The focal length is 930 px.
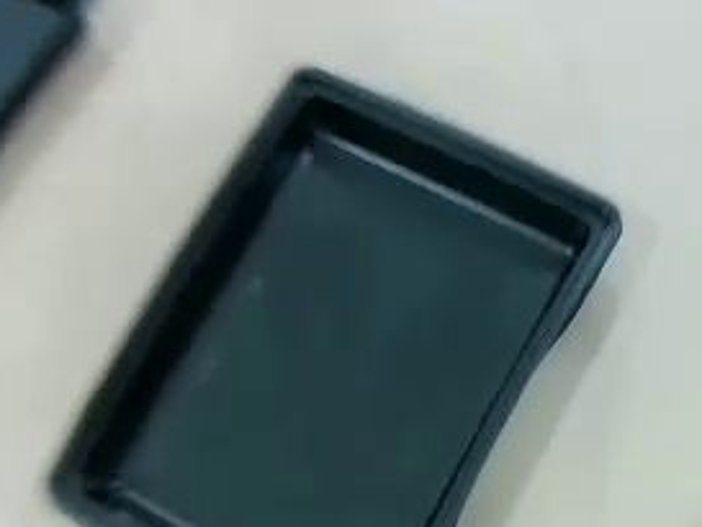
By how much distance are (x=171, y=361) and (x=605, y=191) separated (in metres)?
0.178

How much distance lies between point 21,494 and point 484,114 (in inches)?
9.50

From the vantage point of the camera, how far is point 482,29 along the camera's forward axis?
38.0 centimetres

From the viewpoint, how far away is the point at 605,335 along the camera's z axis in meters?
0.329

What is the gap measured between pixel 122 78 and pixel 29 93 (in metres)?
0.042

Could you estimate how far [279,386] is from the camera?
345 millimetres

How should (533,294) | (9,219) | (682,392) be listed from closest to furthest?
1. (682,392)
2. (533,294)
3. (9,219)

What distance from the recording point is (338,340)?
0.346 meters

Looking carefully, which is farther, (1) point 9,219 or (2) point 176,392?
(1) point 9,219

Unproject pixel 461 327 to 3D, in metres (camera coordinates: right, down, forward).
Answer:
(0.041, 0.024, 0.339)

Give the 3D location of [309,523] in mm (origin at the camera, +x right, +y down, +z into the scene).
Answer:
(-16, 93, 327)

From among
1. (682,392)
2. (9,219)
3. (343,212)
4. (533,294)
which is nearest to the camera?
(682,392)

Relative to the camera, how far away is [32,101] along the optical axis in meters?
0.404

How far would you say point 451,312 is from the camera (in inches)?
13.47

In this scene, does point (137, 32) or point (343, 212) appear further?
point (137, 32)

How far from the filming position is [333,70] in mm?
386

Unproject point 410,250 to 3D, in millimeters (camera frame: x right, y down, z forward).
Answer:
(22, -5, 353)

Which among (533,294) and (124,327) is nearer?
(533,294)

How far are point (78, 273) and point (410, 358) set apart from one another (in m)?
0.146

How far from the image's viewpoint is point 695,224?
1.102 ft

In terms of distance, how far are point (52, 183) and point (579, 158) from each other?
22.4 cm

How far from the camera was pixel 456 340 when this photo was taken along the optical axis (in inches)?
13.31

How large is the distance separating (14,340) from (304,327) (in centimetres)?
12.8
